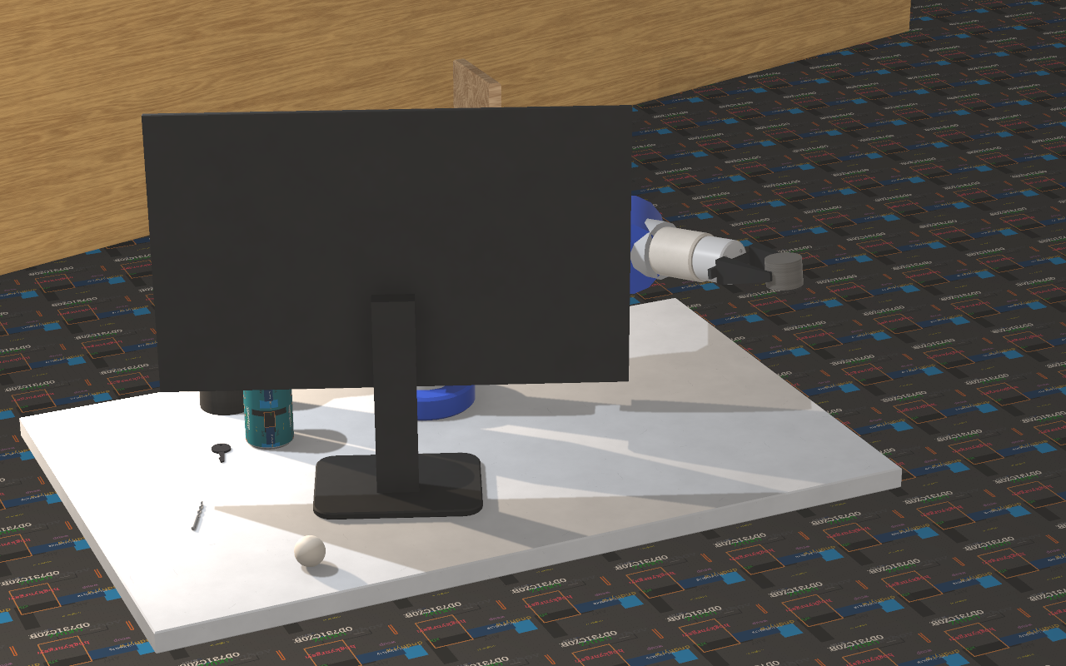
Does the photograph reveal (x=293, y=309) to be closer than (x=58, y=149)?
Yes

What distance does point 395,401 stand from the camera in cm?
321.5

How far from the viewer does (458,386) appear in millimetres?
3510

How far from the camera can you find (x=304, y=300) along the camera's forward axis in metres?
3.181

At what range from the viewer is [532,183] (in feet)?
10.279

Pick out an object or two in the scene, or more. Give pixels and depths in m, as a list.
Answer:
- cylinder (784, 270): 3.410 m
- ball (310, 551): 3.081 m

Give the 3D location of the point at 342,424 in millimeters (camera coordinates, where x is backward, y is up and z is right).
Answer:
(-3478, -128, -265)

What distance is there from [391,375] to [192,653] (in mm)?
1699

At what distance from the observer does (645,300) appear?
6.316m

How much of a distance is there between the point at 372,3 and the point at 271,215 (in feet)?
12.908

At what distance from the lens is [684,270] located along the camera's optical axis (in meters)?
3.520

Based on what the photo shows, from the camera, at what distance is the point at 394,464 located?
127.95 inches

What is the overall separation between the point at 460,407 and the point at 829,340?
2.712 metres

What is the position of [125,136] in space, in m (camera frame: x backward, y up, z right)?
(-6.602, 0.518, -1.076)

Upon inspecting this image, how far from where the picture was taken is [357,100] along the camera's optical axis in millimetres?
7061

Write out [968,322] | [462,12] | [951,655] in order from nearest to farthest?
[951,655]
[968,322]
[462,12]

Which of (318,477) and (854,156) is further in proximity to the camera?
(854,156)

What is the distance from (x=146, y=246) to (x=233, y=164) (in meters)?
3.630
